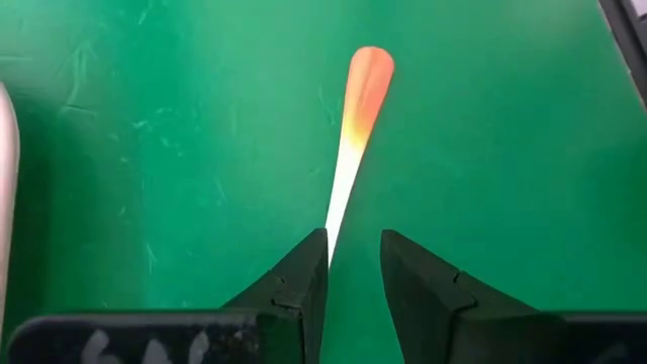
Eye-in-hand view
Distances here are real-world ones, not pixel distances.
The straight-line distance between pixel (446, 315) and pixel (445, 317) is 0.001 metres.
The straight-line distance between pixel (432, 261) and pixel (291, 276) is 0.035 metres.
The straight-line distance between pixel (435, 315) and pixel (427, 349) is 0.010 metres.
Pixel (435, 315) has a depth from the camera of 0.067 metres.
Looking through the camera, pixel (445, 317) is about 0.063 metres away.
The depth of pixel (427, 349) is 0.072 metres.
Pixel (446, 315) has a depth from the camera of 0.062 metres.
